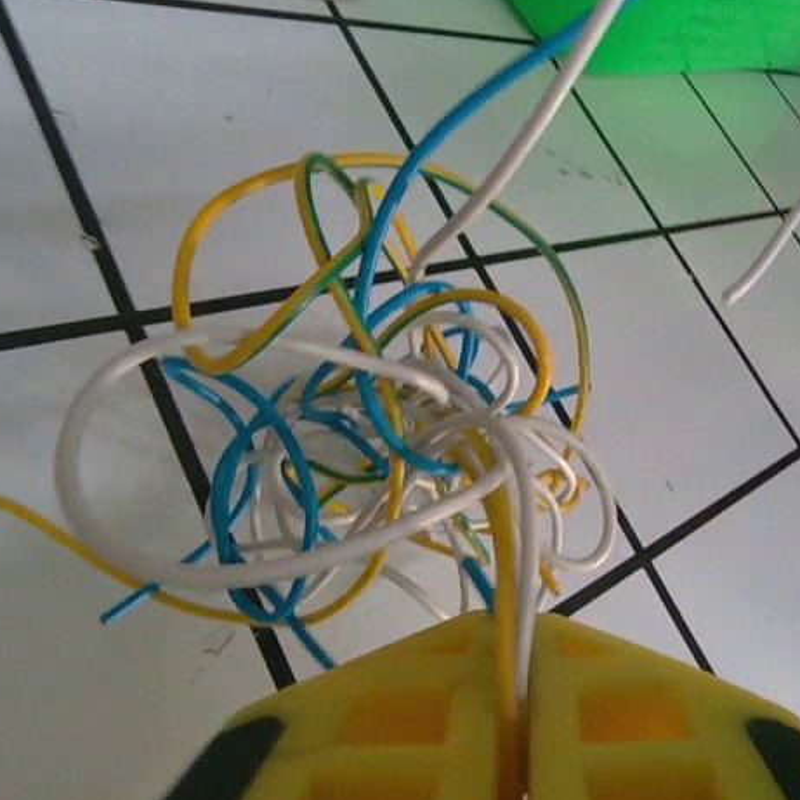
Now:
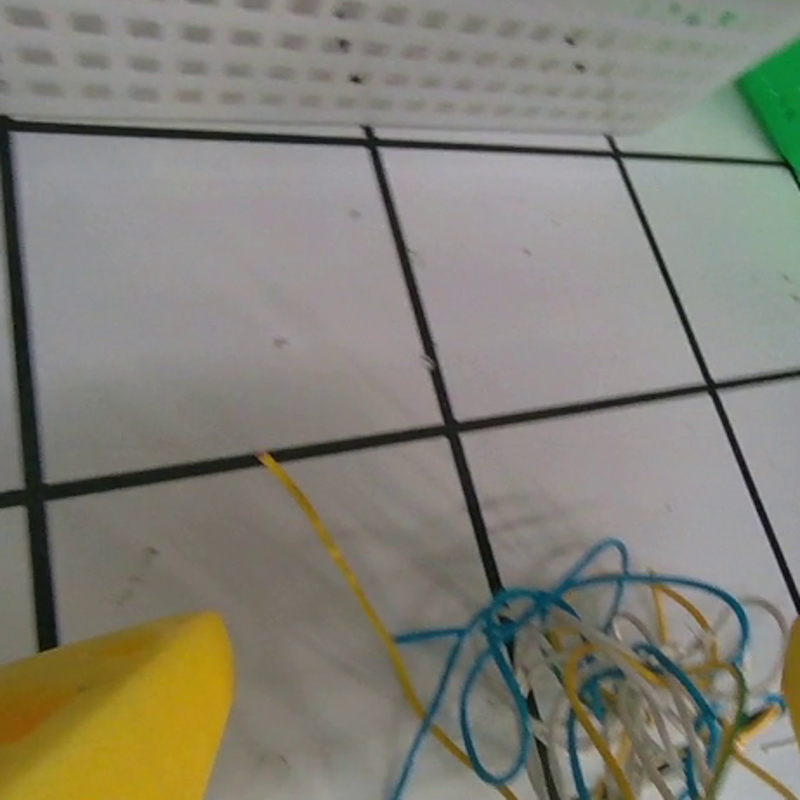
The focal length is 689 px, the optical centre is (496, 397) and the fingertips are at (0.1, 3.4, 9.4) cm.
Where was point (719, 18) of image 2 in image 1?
out of view
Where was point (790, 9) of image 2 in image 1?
out of view
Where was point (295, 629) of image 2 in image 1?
out of view
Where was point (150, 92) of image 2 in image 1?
out of view
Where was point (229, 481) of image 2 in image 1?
out of view
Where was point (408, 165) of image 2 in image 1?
[45, 12]
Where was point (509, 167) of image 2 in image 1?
[197, 25]
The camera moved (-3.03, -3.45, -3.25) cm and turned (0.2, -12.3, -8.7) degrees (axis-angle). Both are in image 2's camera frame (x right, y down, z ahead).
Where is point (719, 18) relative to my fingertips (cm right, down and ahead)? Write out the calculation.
In image 1: out of view, so can't triangulate
Depth ≈ 18.8 cm
Right of the camera ≈ 6.2 cm
Down from the camera ≈ -10.5 cm
Offset = (right, down, depth) - fingertips = (6.2, -10.5, 18.8) - (0.1, 3.4, 9.4) = (6.1, -13.9, 9.4) cm
Between the fingers? no
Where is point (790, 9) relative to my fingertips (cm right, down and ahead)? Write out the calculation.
In image 1: out of view, so can't triangulate
Depth ≈ 19.2 cm
Right of the camera ≈ 8.3 cm
Down from the camera ≈ -11.0 cm
Offset = (right, down, depth) - fingertips = (8.3, -11.0, 19.2) - (0.1, 3.4, 9.4) = (8.2, -14.4, 9.8) cm
Between the fingers? no
